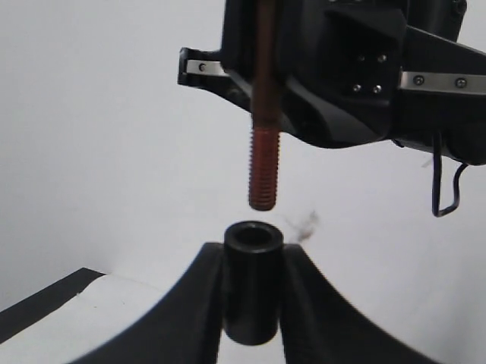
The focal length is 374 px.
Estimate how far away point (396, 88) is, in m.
0.15
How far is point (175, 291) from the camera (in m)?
0.09
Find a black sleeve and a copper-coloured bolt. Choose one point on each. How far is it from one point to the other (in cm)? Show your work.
Black sleeve: pixel (252, 291), depth ≈ 10.3 cm
Copper-coloured bolt: pixel (265, 145), depth ≈ 11.0 cm
Difference in the image plane ≈ 4.1 cm
Depth difference = 11.0 - 10.3 = 0.7 cm
Total distance = √(difference in the image plane² + depth difference²) = √(4.1² + 0.7²) = 4.2 cm
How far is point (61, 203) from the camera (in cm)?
86.4
